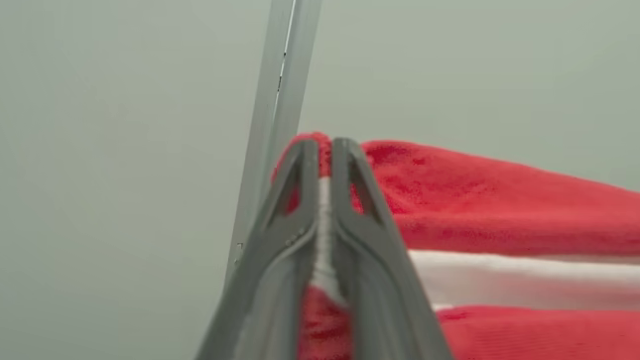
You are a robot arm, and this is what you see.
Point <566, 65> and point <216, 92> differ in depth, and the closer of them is point <216, 92>.
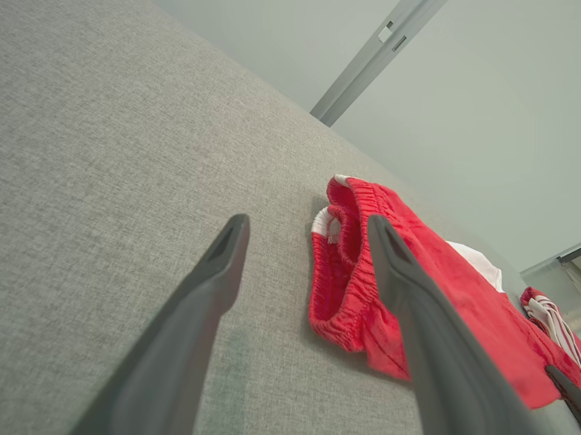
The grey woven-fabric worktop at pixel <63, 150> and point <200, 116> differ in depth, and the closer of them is the grey woven-fabric worktop at pixel <63, 150>.
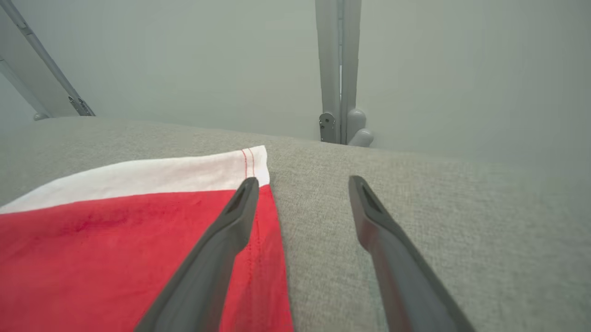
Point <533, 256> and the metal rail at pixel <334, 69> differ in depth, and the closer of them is point <533, 256>.
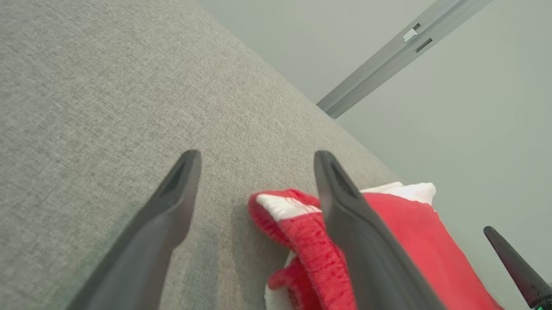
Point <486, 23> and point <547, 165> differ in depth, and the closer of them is point <486, 23>.
